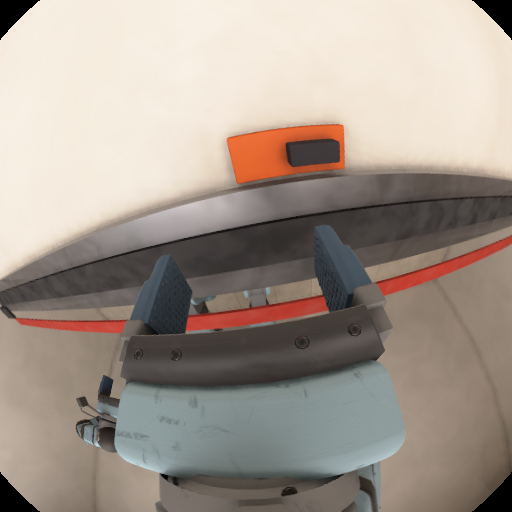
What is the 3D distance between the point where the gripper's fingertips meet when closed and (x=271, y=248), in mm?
110

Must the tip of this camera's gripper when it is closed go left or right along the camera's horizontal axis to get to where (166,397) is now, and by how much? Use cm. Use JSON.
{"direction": "left", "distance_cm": 2.2}

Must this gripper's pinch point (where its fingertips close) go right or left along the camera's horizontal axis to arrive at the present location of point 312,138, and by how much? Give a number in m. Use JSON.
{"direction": "right", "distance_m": 0.063}

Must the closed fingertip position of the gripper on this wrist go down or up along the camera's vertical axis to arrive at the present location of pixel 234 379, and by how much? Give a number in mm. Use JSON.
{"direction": "down", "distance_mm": 33}

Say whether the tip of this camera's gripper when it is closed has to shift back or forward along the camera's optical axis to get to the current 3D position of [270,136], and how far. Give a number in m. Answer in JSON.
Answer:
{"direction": "forward", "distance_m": 0.039}

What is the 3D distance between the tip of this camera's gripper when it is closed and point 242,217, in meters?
0.097

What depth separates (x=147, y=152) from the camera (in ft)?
0.579

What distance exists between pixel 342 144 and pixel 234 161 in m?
0.114

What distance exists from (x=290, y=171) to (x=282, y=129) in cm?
4.5

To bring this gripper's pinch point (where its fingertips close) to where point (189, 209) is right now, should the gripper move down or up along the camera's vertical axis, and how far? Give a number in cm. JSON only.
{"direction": "up", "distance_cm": 5.4}

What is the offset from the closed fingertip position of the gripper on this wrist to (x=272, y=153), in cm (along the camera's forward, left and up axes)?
(5.0, -2.3, 10.5)

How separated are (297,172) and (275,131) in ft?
0.161

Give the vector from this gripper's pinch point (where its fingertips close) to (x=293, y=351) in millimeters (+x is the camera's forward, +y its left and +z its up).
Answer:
(-75, -18, -25)

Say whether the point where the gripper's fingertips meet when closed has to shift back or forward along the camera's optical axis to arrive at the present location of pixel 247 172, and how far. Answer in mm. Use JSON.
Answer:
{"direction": "forward", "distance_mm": 62}

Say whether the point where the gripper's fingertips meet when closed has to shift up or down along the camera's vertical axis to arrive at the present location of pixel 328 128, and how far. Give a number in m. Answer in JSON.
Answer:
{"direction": "up", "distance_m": 0.131}

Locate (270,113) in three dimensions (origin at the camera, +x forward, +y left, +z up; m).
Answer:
(0.164, -0.014, 0.140)

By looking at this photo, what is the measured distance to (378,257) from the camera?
27.1 centimetres

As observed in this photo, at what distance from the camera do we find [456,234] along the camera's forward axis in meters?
0.250

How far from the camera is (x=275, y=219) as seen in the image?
8.69 inches

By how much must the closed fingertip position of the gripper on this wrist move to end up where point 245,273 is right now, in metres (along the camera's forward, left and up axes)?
(0.141, 0.008, -0.019)
